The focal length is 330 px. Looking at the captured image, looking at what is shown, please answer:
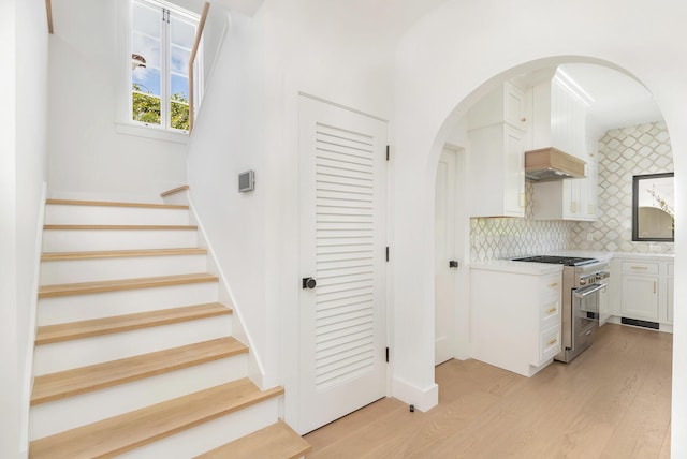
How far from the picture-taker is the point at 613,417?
7.27ft

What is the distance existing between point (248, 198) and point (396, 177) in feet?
3.57

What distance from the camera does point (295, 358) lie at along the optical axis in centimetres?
192

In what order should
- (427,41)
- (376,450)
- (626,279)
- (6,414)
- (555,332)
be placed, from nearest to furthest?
1. (6,414)
2. (376,450)
3. (427,41)
4. (555,332)
5. (626,279)

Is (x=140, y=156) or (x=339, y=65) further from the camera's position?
(x=140, y=156)

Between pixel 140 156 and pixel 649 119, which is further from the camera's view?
pixel 649 119

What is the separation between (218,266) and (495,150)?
8.78 ft

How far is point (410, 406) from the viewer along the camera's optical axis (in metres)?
2.26

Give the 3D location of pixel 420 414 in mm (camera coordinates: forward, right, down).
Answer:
(2213, 515, 1242)

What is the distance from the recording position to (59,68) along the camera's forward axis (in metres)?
3.27

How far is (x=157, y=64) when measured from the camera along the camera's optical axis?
3.97 m

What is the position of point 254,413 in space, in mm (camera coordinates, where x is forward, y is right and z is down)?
(1731, -465, 967)

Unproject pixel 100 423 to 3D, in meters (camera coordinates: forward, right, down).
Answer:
(1.48, -1.09, 0.87)

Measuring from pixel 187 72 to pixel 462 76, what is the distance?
3649 millimetres

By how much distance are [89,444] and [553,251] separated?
5392 millimetres

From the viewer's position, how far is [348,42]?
2148 millimetres

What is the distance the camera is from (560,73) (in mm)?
3387

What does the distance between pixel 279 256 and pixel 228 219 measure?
1.97 ft

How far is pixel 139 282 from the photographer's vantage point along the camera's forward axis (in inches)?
79.9

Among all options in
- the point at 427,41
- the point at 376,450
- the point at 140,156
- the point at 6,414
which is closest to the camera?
the point at 6,414

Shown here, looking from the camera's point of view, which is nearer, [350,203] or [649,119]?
[350,203]

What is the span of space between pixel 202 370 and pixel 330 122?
162cm

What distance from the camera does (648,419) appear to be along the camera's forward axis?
7.22 feet
